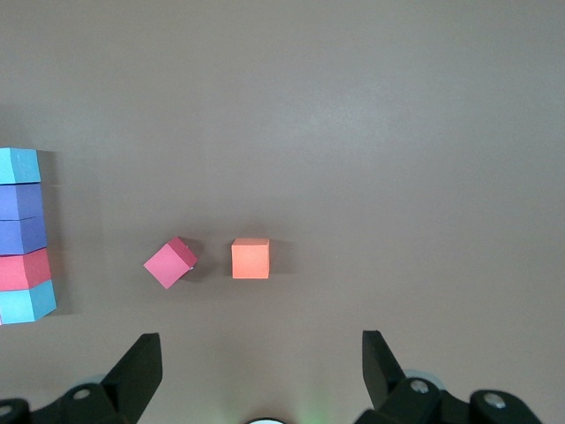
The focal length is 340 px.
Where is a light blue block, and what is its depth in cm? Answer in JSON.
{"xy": [30, 305], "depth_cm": 59.8}
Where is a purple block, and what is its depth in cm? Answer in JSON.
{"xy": [20, 199], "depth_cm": 58.3}
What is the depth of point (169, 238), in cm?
64.3
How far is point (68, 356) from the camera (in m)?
0.678
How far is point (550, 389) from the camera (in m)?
0.683
